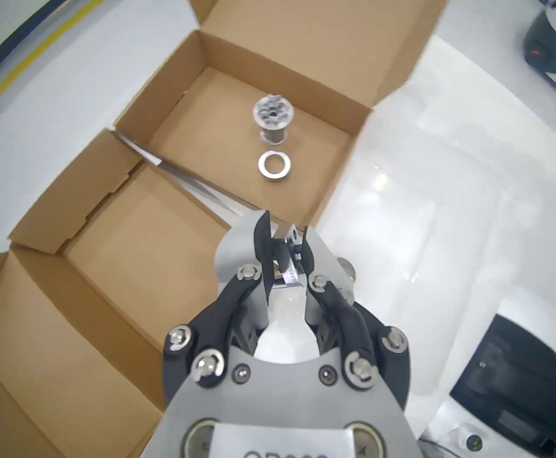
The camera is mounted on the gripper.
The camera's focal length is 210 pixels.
From where the picture was taken, pixel (484,118) is about 0.357 m away.
From where the picture was taken, pixel (169,191) is about 0.327 m away.
From where the picture was taken, pixel (406,265) is about 0.322 m away.
From where the picture was taken, pixel (58,247) is about 0.300 m away.
From where the picture was taken, pixel (99,99) is about 0.420 m away.
